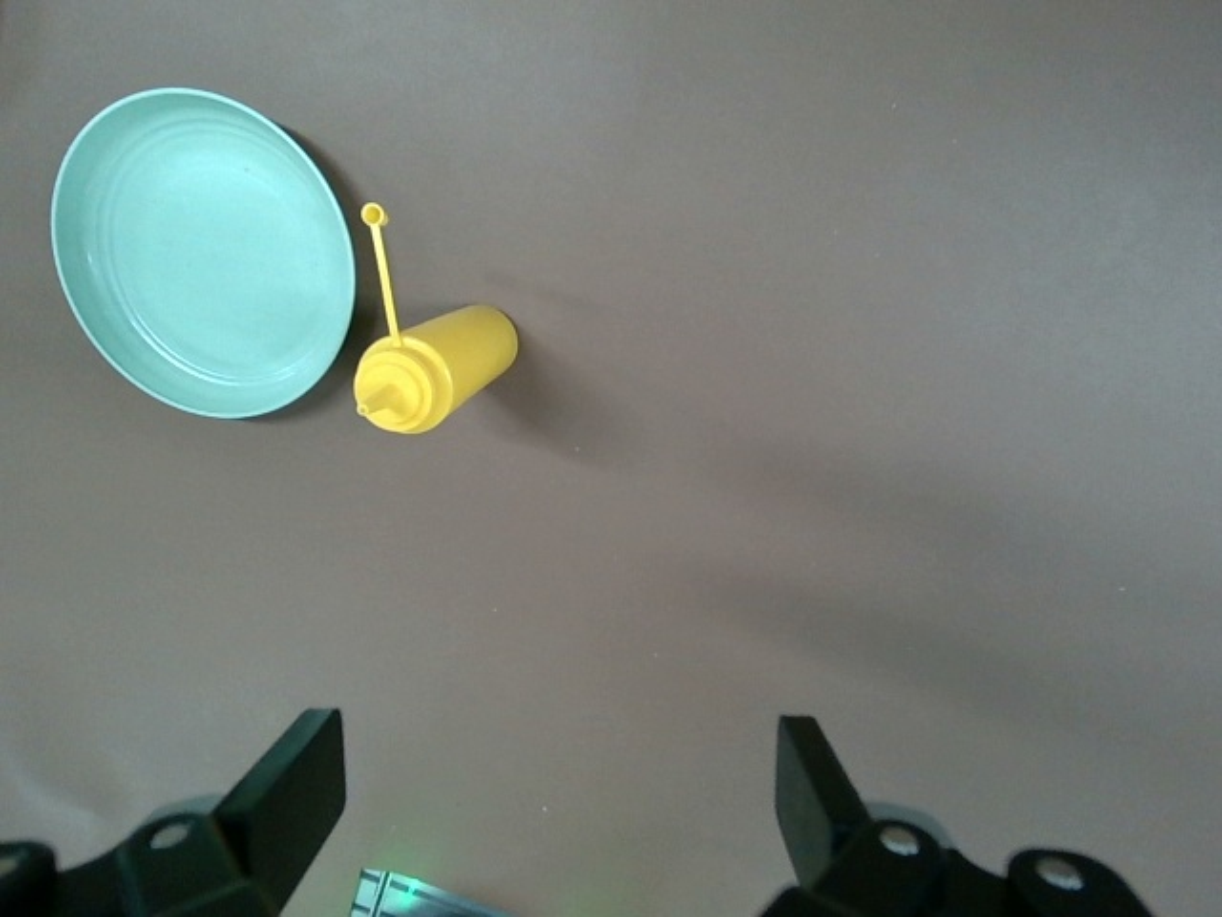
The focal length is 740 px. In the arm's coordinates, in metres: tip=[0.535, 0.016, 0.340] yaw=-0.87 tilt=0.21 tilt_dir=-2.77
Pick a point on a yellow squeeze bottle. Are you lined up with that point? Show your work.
Yellow squeeze bottle: at (422, 371)
Spot straight below the gripper: (628, 394)
Gap right in the picture ≈ -0.091 m
Gap up in the picture ≈ 0.041 m
Picture right, in the arm's axes = (cos(yaw), sin(yaw)) = (cos(-0.87), sin(-0.87)) = (0.645, -0.764)
Picture up, in the arm's axes = (-sin(yaw), cos(yaw)) = (0.764, 0.645)
Move = gap right * picture right + gap up * picture up = -0.091 * (0.645, -0.764) + 0.041 * (0.764, 0.645) = (-0.027, 0.096) m
New position = tip + move = (0.535, 0.016) + (-0.027, 0.096) = (0.508, 0.112) m
Length of the move = sqrt((-0.027)^2 + 0.096^2) = 0.100 m
Lined up (within 0.02 m)? 0.100 >= 0.02, so no
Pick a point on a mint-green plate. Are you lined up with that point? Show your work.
Mint-green plate: at (201, 243)
Spot straight below the gripper: (628, 394)
Gap right in the picture ≈ -0.270 m
Gap up in the picture ≈ 0.098 m
Picture right, in the arm's axes = (cos(yaw), sin(yaw)) = (cos(-0.87), sin(-0.87)) = (0.645, -0.764)
Picture up, in the arm's axes = (-sin(yaw), cos(yaw)) = (0.764, 0.645)
Move = gap right * picture right + gap up * picture up = -0.270 * (0.645, -0.764) + 0.098 * (0.764, 0.645) = (-0.099, 0.269) m
New position = tip + move = (0.535, 0.016) + (-0.099, 0.269) = (0.436, 0.285) m
Length of the move = sqrt((-0.099)^2 + 0.269^2) = 0.287 m
Lined up (within 0.02 m)? 0.287 >= 0.02, so no
